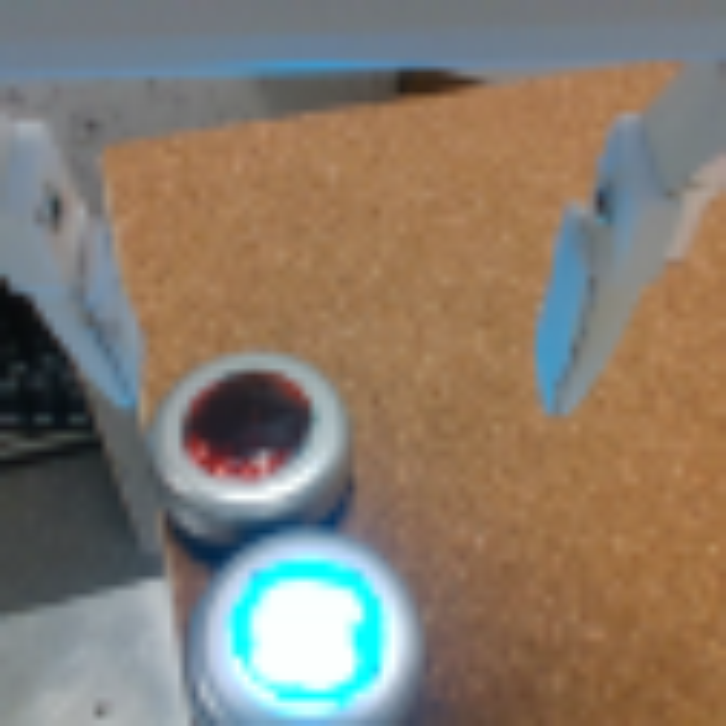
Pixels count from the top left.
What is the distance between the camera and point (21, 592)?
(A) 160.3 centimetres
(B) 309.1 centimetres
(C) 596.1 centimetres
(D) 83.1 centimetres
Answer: A
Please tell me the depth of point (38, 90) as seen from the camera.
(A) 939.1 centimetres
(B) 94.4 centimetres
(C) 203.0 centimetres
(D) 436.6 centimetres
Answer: B
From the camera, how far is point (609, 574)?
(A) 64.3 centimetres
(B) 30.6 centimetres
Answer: B
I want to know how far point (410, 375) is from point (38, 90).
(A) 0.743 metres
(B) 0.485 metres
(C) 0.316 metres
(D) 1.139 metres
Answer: A
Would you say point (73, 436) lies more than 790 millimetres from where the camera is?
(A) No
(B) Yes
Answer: B
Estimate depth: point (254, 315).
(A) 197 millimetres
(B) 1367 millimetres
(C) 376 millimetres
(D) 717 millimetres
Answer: C
